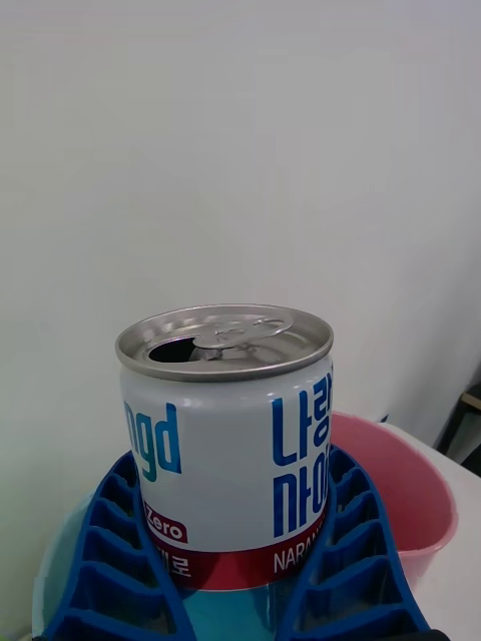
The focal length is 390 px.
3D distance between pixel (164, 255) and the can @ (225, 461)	25.1 cm
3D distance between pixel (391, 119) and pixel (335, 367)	32.4 cm
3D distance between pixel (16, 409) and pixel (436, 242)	62.5 cm
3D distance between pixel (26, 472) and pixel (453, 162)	64.9 cm
